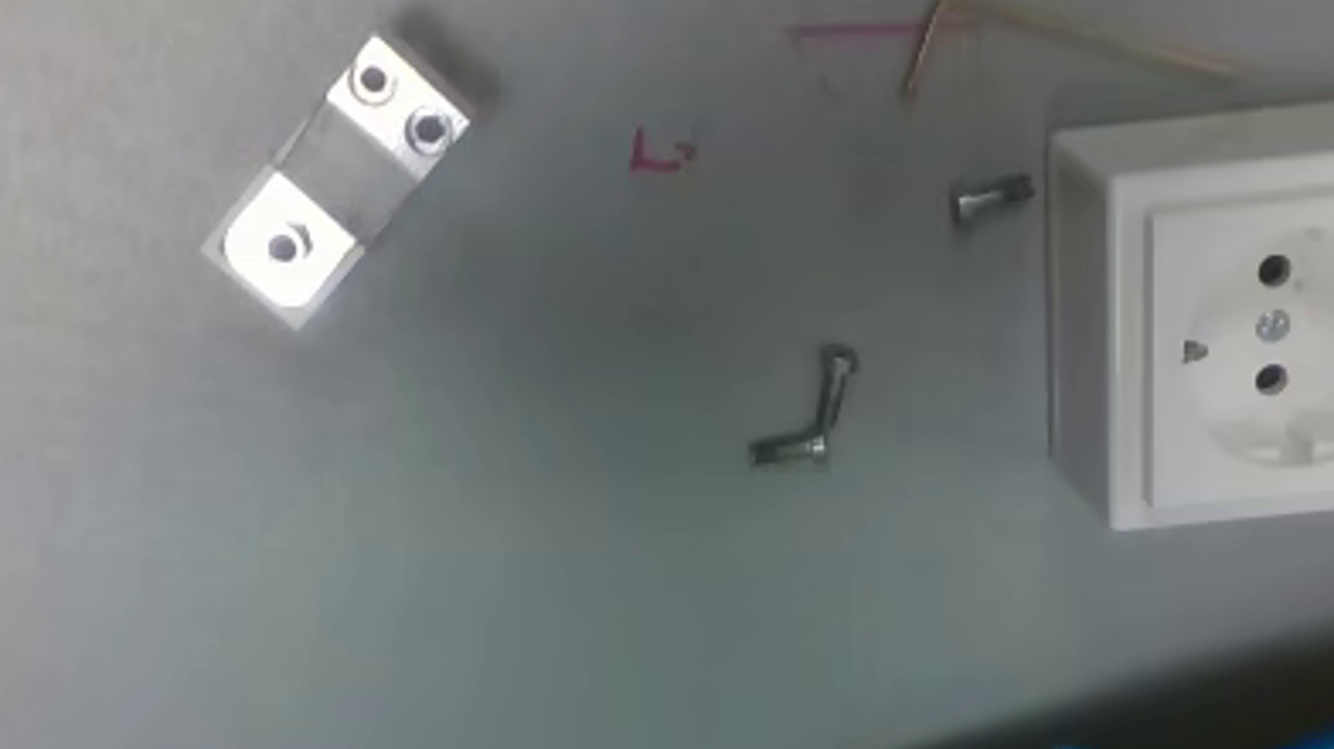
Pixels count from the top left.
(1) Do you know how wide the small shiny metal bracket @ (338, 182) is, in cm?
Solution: 2
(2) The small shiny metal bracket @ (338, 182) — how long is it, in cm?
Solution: 5
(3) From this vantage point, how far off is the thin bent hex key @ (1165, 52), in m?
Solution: 0.39
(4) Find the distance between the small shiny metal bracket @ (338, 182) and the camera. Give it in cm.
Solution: 38
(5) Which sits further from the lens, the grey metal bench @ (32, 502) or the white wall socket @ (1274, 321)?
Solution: grey metal bench
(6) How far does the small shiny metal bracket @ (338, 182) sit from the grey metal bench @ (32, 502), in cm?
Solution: 10
